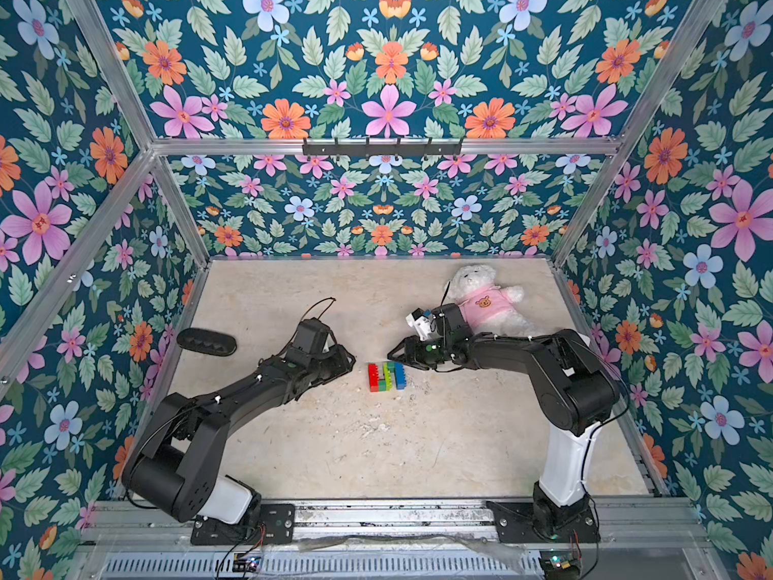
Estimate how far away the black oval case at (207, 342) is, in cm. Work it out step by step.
Endpoints: (176, 336), (238, 347)
Physical size ≈ 17.2 cm
Apparent size = √((238 − 176)² + (347 − 336)²) = 63 px
Focal length ≈ 370 px
Depth = focal length × physical size / apparent size = 370 × 17.2 / 63 = 101.0 cm
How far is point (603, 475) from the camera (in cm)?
81.2
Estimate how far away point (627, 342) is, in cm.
96.6
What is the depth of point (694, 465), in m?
0.773
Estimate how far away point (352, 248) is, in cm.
123.0
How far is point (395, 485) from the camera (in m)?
0.801
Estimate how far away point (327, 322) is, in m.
1.060
